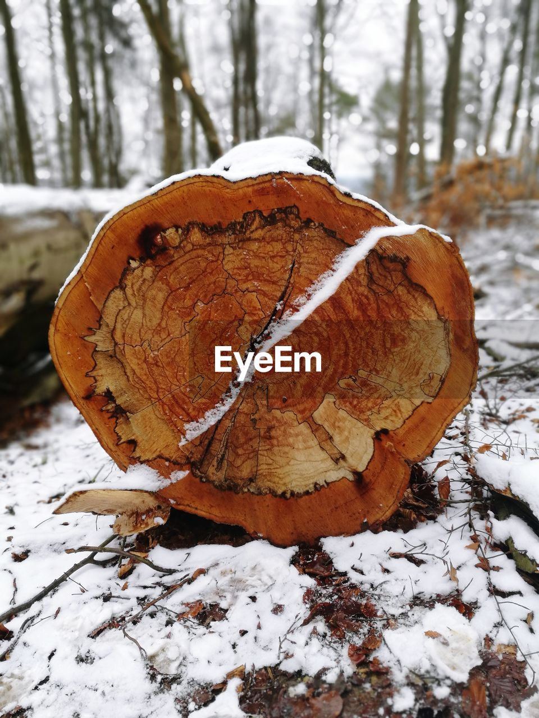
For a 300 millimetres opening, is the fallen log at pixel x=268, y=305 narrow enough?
No.

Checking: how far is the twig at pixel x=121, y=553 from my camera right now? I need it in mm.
Approx. 674 millimetres.

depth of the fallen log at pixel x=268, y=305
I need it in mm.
Approx. 653 millimetres.

